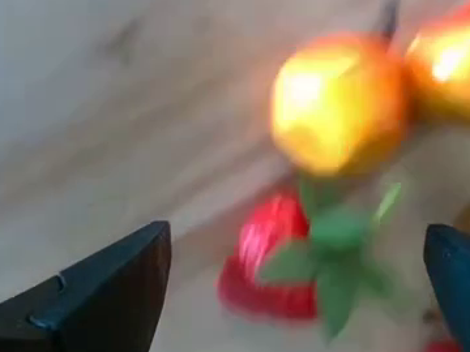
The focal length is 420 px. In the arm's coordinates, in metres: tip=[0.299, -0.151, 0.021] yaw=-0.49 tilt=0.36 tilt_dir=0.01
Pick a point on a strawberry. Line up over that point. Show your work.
Strawberry: at (278, 266)
Spot straight below the gripper: (296, 243)
Error right in the picture ≈ -0.010 m
Error up in the picture ≈ 0.000 m
Picture right, in the arm's axes = (cos(yaw), sin(yaw)) = (cos(-0.49), sin(-0.49)) = (0.882, -0.471)
Picture up, in the arm's axes = (-sin(yaw), cos(yaw)) = (0.471, 0.882)
Move = error right × picture right + error up × picture up = -0.010 × (0.882, -0.471) + 0.000 × (0.471, 0.882) = (-0.009, 0.005) m
New position = tip + move = (0.299, -0.151) + (-0.009, 0.005) = (0.290, -0.146) m
Distance to move = √((-0.009)² + 0.005²) = 0.010 m
Already lined up (within 0.02 m)? 0.010 < 0.02, so yes
